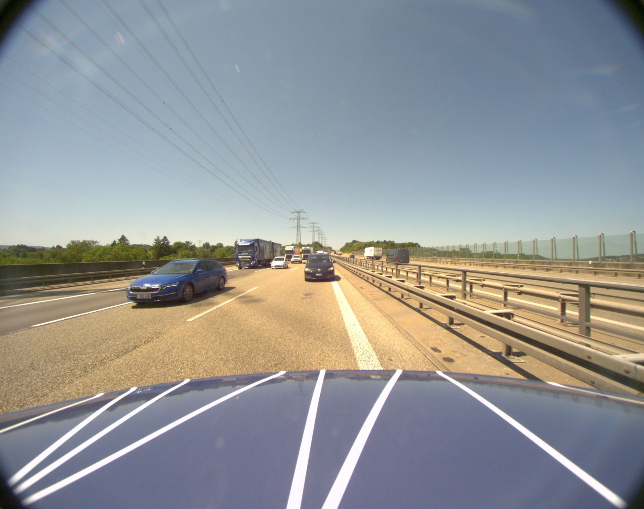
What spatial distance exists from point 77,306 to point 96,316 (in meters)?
2.26

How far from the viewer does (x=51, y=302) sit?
31.3 feet

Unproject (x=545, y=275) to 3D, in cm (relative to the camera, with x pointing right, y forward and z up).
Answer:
(1986, 2018, -161)

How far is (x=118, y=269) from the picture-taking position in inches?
729

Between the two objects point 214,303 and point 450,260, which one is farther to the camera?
point 450,260

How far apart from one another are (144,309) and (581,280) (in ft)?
82.5

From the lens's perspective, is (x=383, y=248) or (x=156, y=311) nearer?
(x=156, y=311)

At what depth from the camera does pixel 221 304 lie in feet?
26.4

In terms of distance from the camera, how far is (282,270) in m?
24.6

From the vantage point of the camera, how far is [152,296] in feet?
22.8

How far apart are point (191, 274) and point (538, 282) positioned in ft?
62.6

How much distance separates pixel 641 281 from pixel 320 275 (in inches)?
884

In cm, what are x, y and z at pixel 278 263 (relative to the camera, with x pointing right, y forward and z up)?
(-522, 2667, -80)

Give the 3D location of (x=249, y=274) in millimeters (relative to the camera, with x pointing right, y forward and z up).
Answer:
(-7038, 21430, -1598)

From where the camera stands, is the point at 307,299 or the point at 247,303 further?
the point at 307,299

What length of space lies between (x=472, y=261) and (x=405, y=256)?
11.4m

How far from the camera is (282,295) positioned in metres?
9.47

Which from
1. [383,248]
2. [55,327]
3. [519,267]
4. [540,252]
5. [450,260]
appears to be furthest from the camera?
[383,248]

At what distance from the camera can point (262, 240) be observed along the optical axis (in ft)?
105

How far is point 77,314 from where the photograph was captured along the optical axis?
714cm

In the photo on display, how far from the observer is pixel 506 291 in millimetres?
5905

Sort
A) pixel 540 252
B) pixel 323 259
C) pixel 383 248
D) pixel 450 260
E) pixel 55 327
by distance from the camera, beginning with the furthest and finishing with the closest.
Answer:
pixel 383 248 > pixel 450 260 > pixel 540 252 > pixel 323 259 > pixel 55 327

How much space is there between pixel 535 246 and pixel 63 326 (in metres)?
36.5
